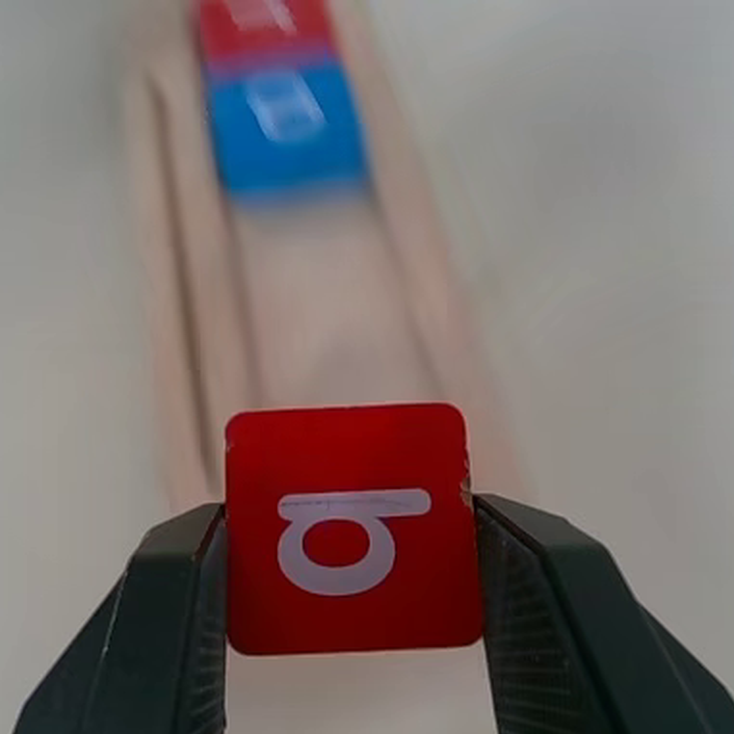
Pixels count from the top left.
Check whether the width of the blue block at [288, 130] is under 0.8 inches. Write 1 for yes and 0 for no. -> 0
Looking at this photo, what's the depth of the blue block at [288, 130], in inches? Round it. Number only. -> 7
